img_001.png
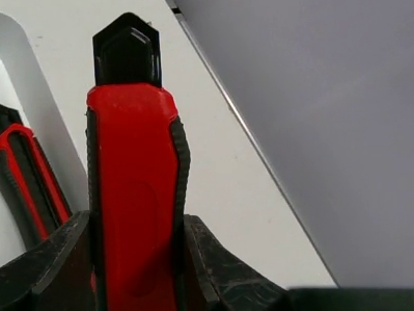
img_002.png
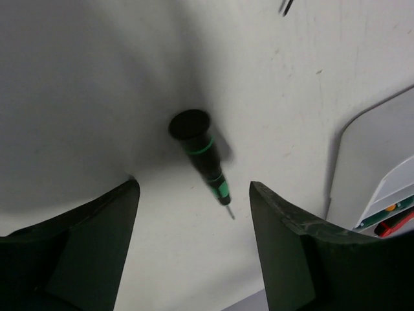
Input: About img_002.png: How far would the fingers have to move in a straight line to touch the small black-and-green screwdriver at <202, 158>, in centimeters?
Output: 3.0 cm
